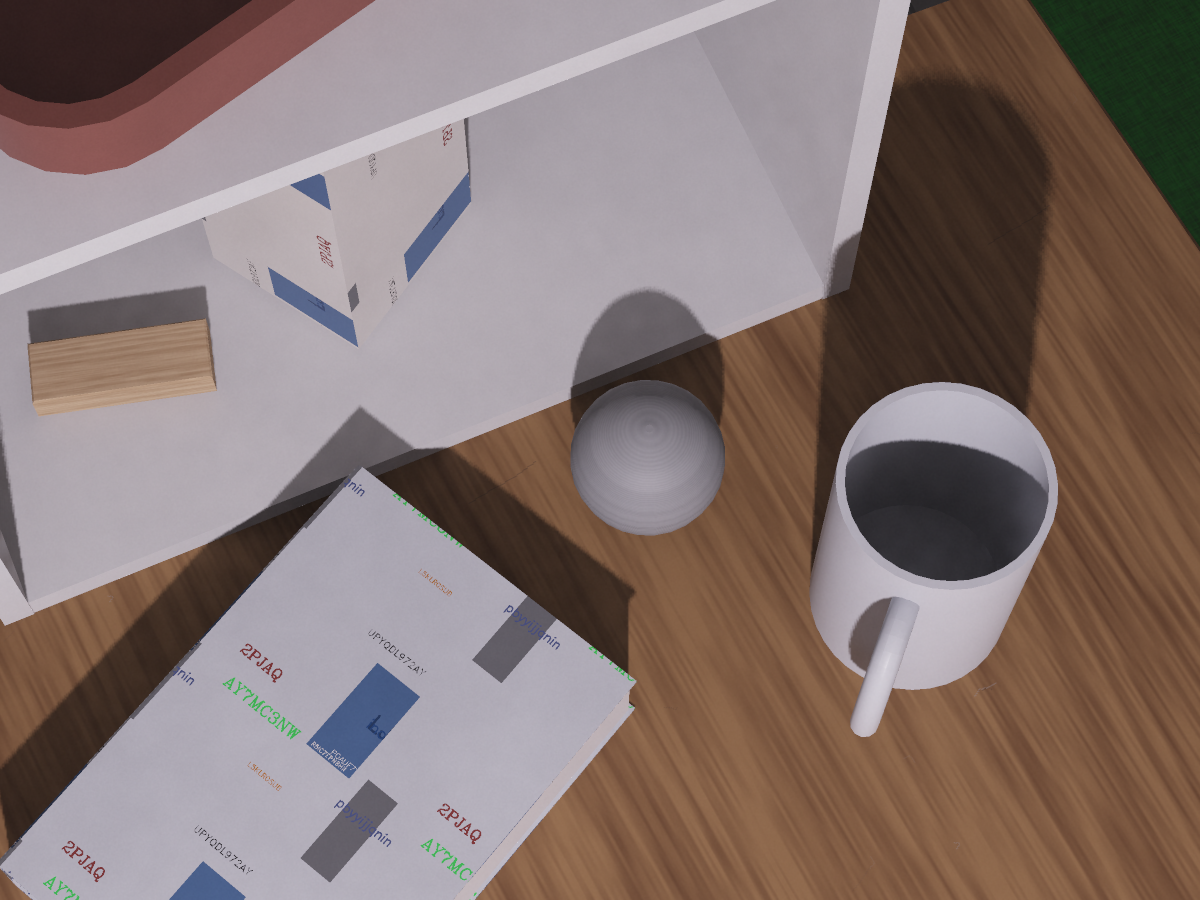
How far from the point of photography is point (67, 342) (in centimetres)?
100.1

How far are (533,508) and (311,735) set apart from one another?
0.128 metres

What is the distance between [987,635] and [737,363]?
154 millimetres

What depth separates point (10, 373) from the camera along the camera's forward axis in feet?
3.318

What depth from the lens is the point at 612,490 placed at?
37.77 inches

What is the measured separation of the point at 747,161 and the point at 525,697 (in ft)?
0.786

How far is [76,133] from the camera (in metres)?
0.746

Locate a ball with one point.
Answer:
(647,457)

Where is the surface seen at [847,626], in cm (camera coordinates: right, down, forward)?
(8.7, 6.2, 94.8)

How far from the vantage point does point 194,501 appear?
993mm

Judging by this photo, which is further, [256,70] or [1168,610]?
[1168,610]

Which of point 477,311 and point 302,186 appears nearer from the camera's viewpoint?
point 302,186

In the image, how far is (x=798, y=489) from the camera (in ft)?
3.307

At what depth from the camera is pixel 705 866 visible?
95.5 cm

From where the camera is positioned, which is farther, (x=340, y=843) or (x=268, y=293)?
(x=268, y=293)

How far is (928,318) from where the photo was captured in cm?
103.4

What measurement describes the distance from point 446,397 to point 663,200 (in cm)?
11.7

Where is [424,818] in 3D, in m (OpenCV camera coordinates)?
(-0.060, 0.127, 0.925)
